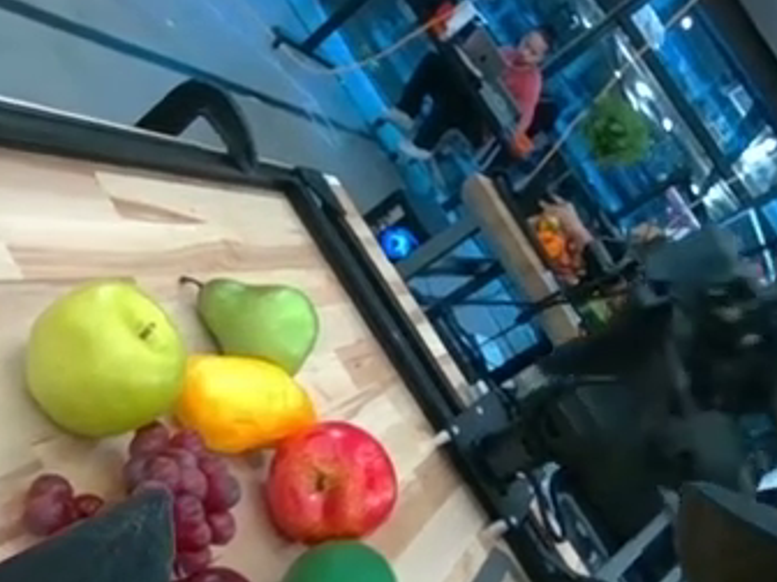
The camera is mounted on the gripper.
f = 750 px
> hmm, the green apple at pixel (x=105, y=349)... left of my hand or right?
left
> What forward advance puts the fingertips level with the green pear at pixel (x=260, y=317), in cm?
40.4
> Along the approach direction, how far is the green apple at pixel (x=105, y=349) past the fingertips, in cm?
24.4
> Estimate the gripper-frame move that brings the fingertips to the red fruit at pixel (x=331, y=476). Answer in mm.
left by 26, down by 149, forward by 315
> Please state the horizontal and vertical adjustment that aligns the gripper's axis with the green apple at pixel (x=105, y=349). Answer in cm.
left by 13.0, down by 4.7
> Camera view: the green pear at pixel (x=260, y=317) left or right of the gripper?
left
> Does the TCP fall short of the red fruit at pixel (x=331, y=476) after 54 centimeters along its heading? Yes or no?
no
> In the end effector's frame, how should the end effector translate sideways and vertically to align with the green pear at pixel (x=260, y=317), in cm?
left by 7.7, down by 7.2
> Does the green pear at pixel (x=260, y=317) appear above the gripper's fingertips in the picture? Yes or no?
yes
